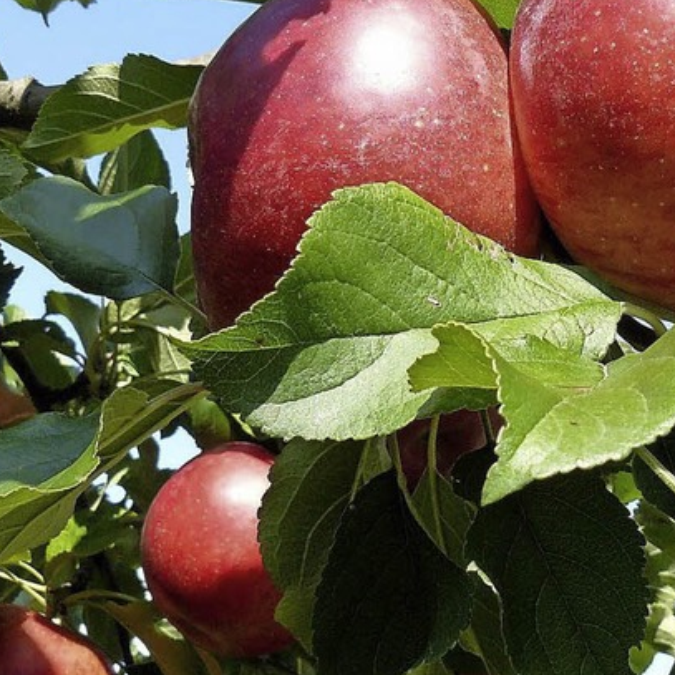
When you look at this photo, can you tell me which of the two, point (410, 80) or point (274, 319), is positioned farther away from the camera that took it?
Point (410, 80)
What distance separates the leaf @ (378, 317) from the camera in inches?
13.8 inches
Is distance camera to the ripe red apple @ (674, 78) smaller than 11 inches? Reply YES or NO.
NO
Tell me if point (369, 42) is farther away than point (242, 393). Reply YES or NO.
YES
